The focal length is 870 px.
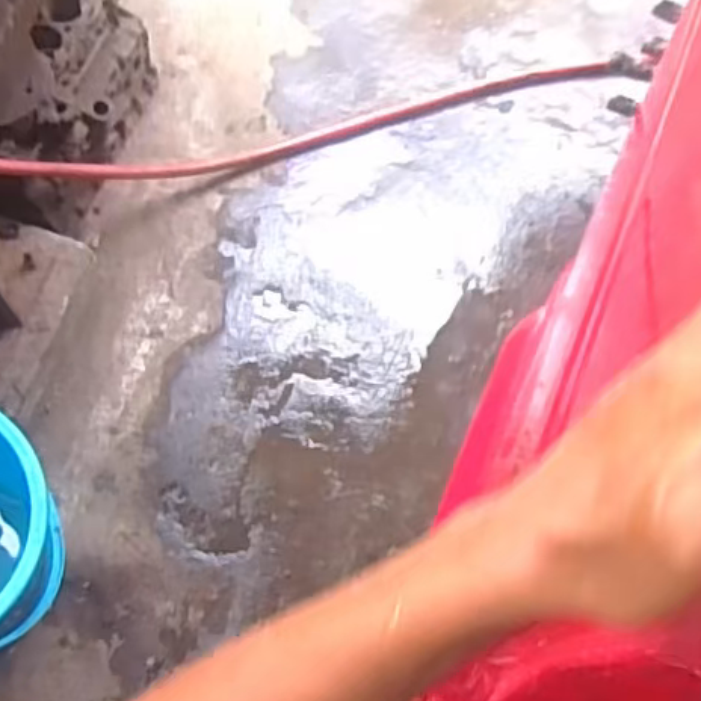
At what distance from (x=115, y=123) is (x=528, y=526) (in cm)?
137.3

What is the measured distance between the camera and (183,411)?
4.496 feet

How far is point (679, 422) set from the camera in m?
0.263

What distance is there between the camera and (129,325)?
143.7cm

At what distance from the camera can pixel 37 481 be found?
100.5 cm

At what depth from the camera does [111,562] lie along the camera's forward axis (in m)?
1.267

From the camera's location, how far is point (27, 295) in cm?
133.6

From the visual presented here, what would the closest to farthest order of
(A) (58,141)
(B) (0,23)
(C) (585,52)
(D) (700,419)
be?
(D) (700,419)
(B) (0,23)
(A) (58,141)
(C) (585,52)

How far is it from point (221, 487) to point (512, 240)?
2.155 ft

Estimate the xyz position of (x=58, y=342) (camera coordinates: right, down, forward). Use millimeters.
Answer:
(-471, -13, 1364)

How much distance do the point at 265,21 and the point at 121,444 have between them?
0.858 meters

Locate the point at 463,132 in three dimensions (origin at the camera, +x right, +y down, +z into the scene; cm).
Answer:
(18.8, -37.6, 166.1)

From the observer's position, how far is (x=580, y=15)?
1.831 m

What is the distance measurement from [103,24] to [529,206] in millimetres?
770

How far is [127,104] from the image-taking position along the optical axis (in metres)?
1.545

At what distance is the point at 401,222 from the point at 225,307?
33.8 cm

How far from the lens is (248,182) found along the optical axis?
1576 millimetres

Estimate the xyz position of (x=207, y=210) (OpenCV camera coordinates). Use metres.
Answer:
(-0.254, -0.238, 1.543)

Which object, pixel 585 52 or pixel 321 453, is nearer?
pixel 321 453

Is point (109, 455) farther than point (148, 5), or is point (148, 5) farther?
point (148, 5)

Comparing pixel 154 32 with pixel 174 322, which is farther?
pixel 154 32

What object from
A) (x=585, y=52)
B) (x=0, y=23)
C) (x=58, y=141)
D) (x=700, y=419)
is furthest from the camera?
(x=585, y=52)

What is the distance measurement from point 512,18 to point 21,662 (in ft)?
4.721
